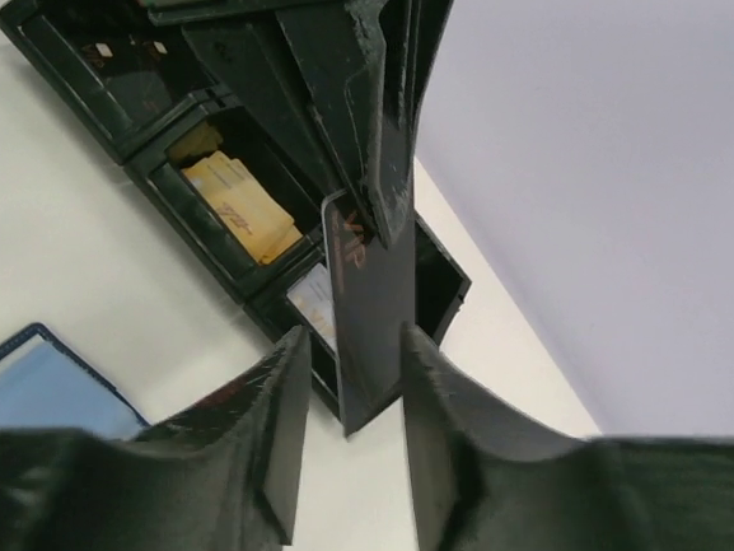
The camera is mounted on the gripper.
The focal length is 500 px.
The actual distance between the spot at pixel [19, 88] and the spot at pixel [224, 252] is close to 17.7 centimeters.
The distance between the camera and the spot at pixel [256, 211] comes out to 40.6 centimeters.
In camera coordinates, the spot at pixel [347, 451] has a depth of 37.7 centimeters.
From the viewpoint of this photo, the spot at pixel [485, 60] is 61.4 centimeters away.
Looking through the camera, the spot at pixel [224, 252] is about 33.7 centimeters away.
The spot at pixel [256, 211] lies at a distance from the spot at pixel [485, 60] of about 38.3 centimeters.
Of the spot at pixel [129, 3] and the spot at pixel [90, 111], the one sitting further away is the spot at pixel [129, 3].
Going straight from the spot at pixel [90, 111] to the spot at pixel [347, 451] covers 29.7 centimeters.
